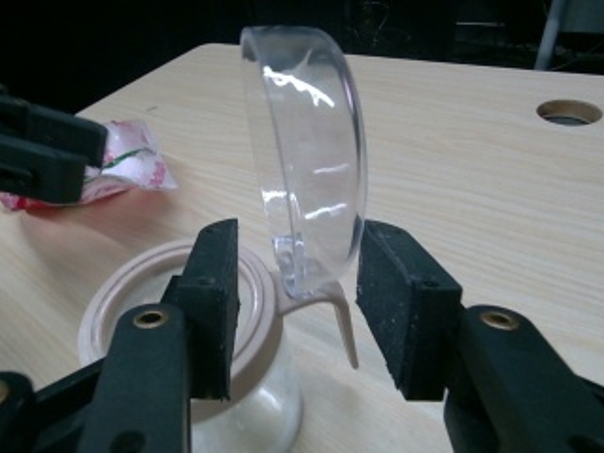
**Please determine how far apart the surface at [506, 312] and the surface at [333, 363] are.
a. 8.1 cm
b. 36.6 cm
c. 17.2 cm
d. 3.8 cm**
c

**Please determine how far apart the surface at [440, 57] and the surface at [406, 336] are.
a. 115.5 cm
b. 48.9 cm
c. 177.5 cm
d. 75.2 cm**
c

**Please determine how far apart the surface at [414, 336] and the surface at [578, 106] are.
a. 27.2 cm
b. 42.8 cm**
b

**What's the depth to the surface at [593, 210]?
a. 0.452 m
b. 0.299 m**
b

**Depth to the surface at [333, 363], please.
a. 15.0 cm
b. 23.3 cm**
b

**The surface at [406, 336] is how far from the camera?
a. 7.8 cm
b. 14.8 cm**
a

